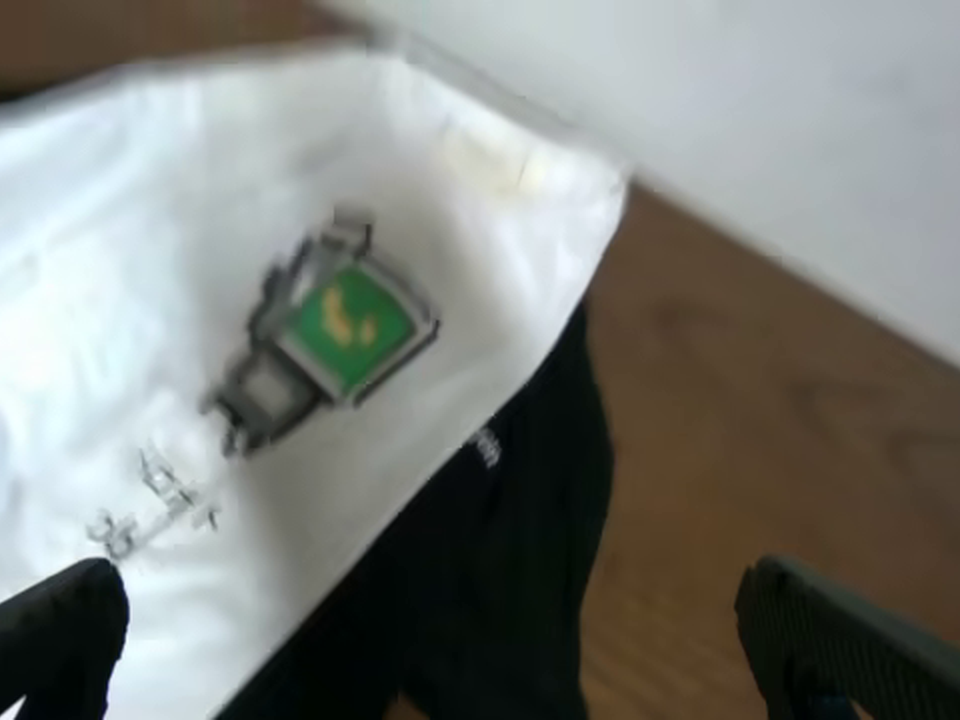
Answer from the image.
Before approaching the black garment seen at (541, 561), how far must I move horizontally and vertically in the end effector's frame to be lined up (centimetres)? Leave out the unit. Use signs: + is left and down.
[-5.4, 16.6]
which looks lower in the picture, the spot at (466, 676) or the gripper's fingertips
the spot at (466, 676)
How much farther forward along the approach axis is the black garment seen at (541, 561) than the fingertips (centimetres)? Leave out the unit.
18.2
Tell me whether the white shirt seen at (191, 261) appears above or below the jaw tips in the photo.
above
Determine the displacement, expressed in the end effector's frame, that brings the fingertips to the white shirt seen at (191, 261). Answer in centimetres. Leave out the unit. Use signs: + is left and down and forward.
[12.6, 2.8, 25.1]
